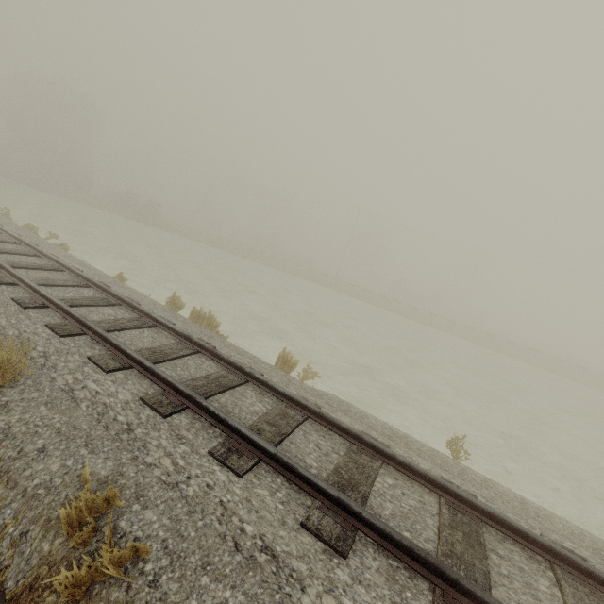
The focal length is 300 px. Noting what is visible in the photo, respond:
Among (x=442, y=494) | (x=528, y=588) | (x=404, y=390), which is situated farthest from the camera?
(x=404, y=390)

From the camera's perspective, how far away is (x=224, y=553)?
115 inches

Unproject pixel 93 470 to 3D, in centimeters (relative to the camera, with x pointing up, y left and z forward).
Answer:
(-185, 229, 332)

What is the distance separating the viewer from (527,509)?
5.18 m

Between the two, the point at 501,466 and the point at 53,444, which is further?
the point at 501,466

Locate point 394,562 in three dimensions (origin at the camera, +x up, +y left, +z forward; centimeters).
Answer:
(-279, -99, 324)

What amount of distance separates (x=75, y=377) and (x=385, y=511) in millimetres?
4817

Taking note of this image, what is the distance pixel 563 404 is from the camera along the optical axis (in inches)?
701

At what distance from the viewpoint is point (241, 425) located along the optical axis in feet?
14.0

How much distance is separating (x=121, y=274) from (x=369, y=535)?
11.6 m

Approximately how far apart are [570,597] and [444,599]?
1.81m

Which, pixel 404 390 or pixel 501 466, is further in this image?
pixel 404 390

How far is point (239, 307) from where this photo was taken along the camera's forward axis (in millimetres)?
16516

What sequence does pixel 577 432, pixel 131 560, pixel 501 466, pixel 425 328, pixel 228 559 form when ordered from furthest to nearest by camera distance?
1. pixel 425 328
2. pixel 577 432
3. pixel 501 466
4. pixel 228 559
5. pixel 131 560

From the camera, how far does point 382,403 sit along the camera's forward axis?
1034 centimetres

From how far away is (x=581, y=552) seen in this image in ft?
14.3

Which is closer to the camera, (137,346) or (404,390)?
(137,346)

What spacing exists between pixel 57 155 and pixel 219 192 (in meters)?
31.5

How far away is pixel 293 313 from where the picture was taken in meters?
19.2

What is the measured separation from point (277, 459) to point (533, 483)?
8616mm
